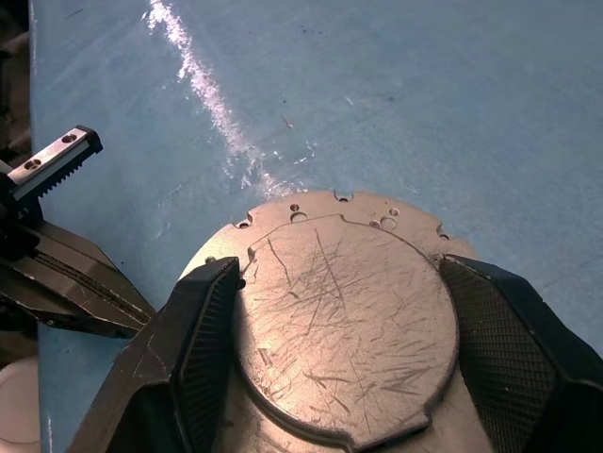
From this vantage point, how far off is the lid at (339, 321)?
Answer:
Roughly 8.9 cm.
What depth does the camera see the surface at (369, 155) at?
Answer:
Roughly 20.1 cm.
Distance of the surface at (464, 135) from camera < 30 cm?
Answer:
Yes.
